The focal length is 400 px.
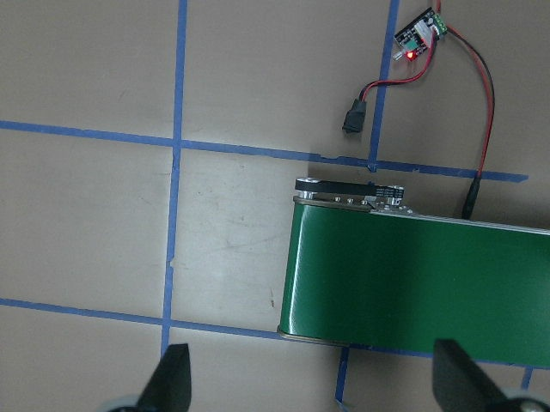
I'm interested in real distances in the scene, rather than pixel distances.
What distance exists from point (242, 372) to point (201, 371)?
0.056 m

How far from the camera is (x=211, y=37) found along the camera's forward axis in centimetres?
46.4

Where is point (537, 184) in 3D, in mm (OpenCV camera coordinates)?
(311, -27, 476)

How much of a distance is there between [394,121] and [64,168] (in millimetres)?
411

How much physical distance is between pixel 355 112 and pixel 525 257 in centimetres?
24.0

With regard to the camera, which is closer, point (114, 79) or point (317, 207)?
point (317, 207)

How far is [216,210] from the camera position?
501 mm

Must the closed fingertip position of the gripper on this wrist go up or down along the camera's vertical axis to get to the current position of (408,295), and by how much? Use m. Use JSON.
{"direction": "down", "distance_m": 0.038}

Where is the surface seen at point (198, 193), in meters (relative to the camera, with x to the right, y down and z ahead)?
(-0.099, -0.018, 0.498)

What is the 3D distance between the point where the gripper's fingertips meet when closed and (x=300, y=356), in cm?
39.7

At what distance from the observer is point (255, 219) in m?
0.501

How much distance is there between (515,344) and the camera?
0.435 metres

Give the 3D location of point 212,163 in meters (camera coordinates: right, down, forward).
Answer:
(-0.080, -0.054, 0.491)

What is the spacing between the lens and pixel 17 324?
1.783 ft

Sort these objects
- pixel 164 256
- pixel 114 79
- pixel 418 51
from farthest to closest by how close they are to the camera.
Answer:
1. pixel 164 256
2. pixel 114 79
3. pixel 418 51

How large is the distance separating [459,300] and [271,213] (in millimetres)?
234

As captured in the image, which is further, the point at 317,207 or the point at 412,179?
the point at 412,179

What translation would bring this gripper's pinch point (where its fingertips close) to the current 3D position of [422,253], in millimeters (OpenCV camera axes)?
(141, -9, 263)

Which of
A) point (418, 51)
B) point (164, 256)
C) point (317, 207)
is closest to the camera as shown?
point (317, 207)

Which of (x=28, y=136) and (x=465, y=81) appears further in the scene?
(x=28, y=136)

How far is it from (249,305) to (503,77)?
0.411 meters

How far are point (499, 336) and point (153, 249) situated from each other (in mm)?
420

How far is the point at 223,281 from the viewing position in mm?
518

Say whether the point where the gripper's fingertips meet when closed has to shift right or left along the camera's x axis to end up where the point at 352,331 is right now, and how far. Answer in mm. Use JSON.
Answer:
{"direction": "right", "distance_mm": 70}

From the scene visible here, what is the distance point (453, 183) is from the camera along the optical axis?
1.574 ft

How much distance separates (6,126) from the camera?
495 mm

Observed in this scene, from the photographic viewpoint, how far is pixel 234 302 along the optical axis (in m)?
0.522
